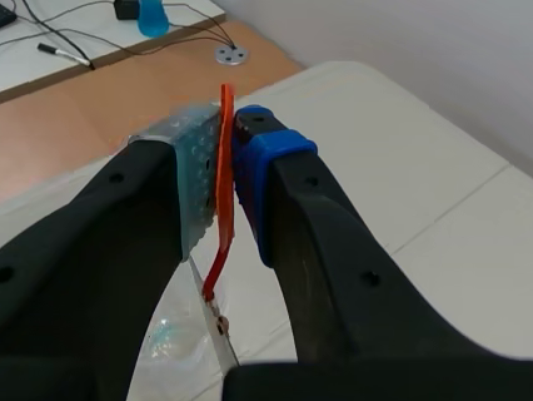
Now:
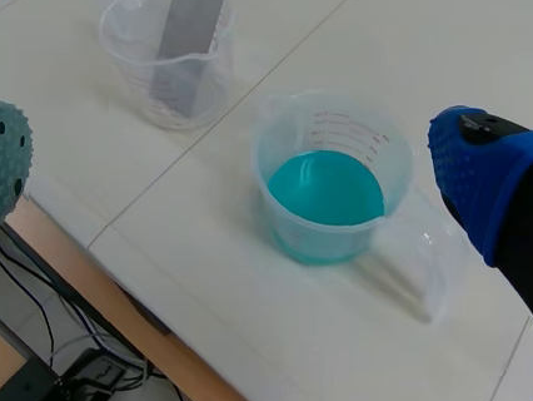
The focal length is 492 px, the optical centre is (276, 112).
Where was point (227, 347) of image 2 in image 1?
out of view
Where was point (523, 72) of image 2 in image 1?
out of view
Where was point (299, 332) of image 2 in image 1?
out of view
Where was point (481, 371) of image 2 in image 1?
out of view
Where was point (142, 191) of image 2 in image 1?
out of view
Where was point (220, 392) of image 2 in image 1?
out of view
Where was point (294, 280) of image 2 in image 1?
out of view
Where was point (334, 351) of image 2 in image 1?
out of view
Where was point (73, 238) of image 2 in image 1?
out of view
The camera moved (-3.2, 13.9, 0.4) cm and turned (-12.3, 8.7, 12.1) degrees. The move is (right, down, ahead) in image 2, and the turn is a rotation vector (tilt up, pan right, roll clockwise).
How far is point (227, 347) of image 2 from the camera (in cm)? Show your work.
Same point in image 1: out of view, so can't triangulate
Depth by eye ≈ 30.1 cm
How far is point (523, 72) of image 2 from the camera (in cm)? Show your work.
Same point in image 1: out of view, so can't triangulate
Depth by eye ≈ 43.4 cm
